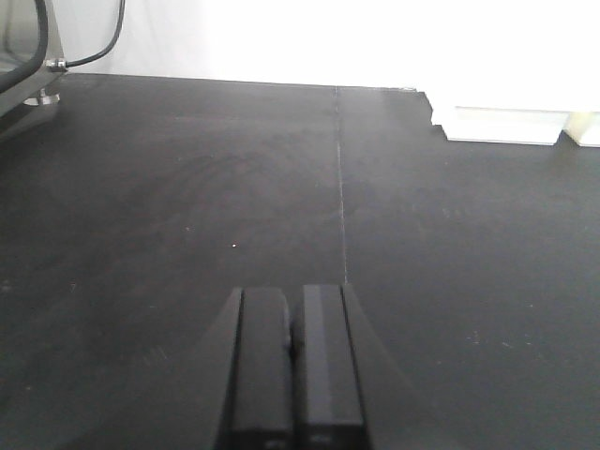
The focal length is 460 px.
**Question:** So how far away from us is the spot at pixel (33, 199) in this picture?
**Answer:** Looking through the camera, the spot at pixel (33, 199) is about 44.3 cm away.

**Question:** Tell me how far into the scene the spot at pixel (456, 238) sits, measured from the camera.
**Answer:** The camera sees the spot at pixel (456, 238) at a depth of 40.8 cm.

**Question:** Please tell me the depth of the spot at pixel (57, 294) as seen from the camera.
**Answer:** Seen from the camera, the spot at pixel (57, 294) lies at a depth of 33.6 cm.

